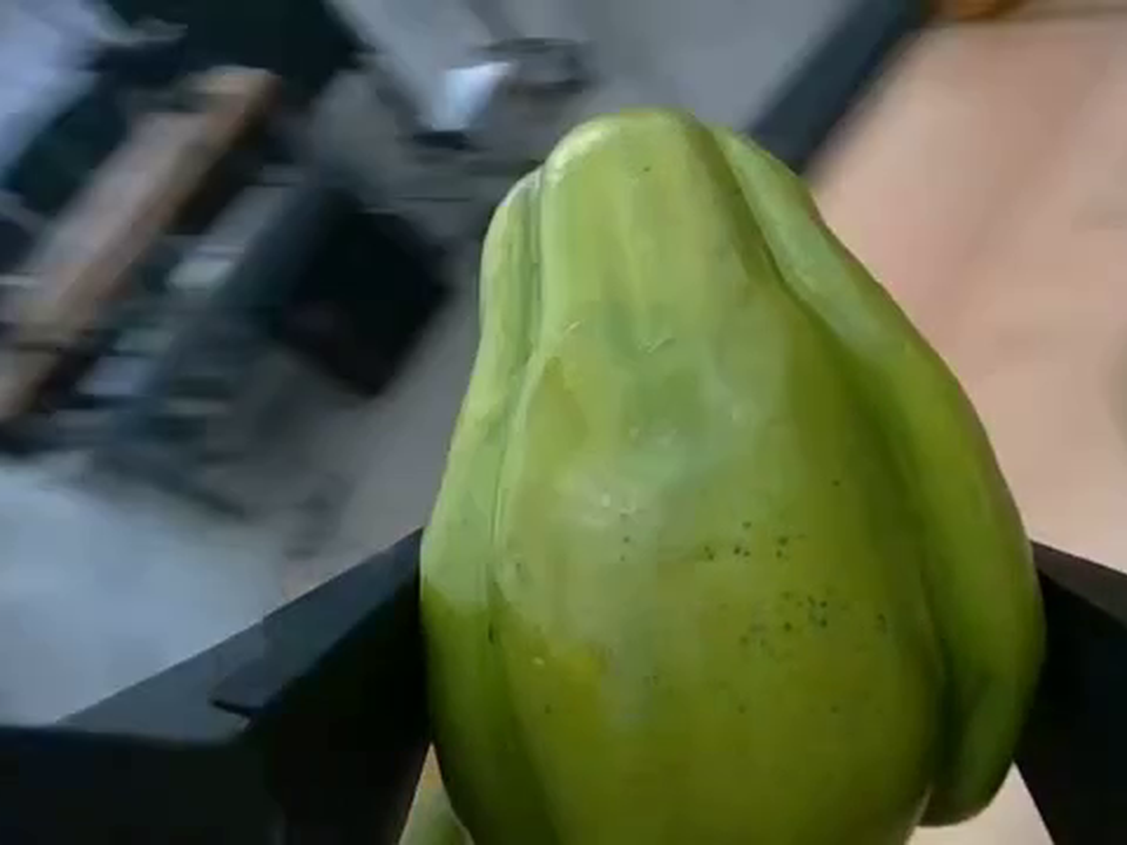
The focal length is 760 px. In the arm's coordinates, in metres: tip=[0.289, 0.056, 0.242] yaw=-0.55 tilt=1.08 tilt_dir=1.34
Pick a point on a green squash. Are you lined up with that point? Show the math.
Green squash: pixel (726, 508)
Going straight down, the gripper lands at: (696, 563)
Gap right in the image ≈ 0.020 m
Gap up in the image ≈ -0.016 m (measured parallel to the ground, though from here the point appears above the landing spot)
Image right, in the arm's axes = (cos(yaw), sin(yaw)) = (cos(-0.55), sin(-0.55)) = (0.853, -0.523)
Image up, in the arm's axes = (-sin(yaw), cos(yaw)) = (0.523, 0.853)
Move = gap right × image right + gap up × image up = 0.020 × (0.853, -0.523) + (-0.016) × (0.523, 0.853) = (0.009, -0.024) m
Goal = tip + move = (0.289, 0.056) + (0.009, -0.024) = (0.298, 0.032) m
Length of the move = √(0.009² + (-0.024)²) = 0.026 m
Lined up (within 0.02 m)? 0.026 ≥ 0.02, so no
